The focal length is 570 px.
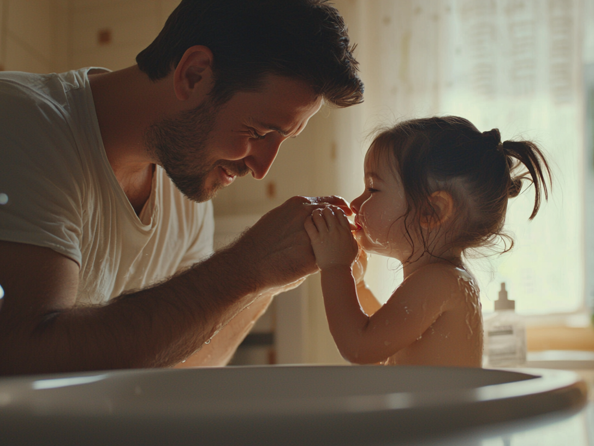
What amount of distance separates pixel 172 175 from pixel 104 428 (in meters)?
0.89

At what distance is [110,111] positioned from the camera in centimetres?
113

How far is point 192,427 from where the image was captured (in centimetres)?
33

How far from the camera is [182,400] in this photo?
64 cm

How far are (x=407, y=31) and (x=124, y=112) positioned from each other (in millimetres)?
1142

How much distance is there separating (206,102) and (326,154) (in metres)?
0.71

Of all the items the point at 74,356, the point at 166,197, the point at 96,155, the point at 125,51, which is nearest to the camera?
the point at 74,356

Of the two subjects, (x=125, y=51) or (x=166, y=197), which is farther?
(x=125, y=51)

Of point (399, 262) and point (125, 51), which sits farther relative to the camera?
point (125, 51)

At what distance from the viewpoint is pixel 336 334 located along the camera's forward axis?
35.0 inches

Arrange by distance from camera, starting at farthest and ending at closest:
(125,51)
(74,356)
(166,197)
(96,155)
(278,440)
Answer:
(125,51) > (166,197) > (96,155) > (74,356) > (278,440)

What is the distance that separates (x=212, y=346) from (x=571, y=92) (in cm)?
142

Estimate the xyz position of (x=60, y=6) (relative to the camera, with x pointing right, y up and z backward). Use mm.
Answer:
(-621, 569, -1520)

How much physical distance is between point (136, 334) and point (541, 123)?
5.08 feet

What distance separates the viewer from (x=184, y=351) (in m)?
0.87

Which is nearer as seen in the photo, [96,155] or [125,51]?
[96,155]

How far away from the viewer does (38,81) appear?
1.06 meters

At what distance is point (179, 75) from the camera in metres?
1.12

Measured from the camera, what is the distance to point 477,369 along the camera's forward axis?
24.6 inches

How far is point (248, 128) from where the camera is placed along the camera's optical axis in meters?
1.13

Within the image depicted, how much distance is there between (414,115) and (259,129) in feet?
2.90

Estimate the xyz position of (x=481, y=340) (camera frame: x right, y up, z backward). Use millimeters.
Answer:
(302, -193, -926)

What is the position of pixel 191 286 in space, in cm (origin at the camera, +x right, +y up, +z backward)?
(-15, -9, -85)
